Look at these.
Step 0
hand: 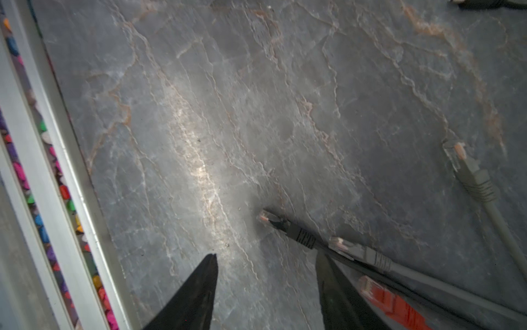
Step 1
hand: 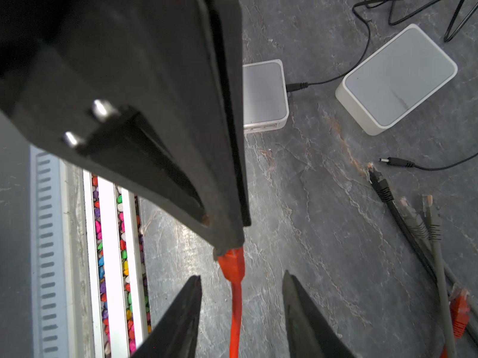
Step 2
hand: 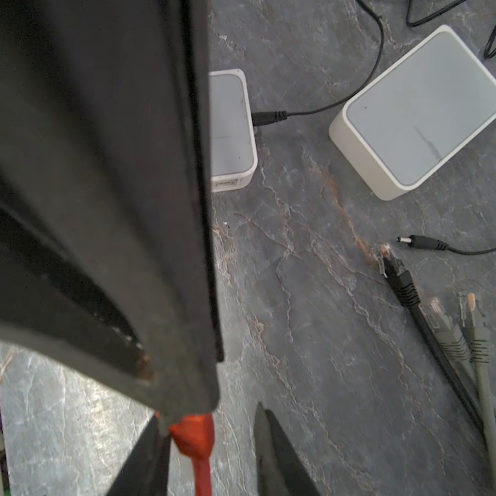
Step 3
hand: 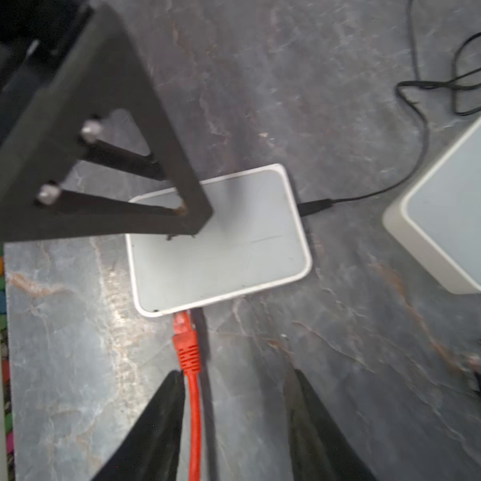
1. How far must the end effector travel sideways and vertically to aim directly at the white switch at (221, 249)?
left 0.6 cm and up 0.7 cm
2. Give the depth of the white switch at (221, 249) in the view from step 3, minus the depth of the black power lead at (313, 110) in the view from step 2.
-5.6 cm
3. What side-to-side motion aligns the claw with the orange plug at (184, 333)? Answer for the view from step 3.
left 2.7 cm
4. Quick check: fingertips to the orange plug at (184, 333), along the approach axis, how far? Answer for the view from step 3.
5.1 cm
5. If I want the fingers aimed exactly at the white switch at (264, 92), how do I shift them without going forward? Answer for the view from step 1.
right 2.9 cm and up 6.0 cm
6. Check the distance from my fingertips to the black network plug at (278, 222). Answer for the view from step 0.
3.5 cm
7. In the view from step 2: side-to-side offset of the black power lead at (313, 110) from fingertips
right 7.5 cm
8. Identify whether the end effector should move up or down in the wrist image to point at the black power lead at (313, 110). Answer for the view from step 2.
up
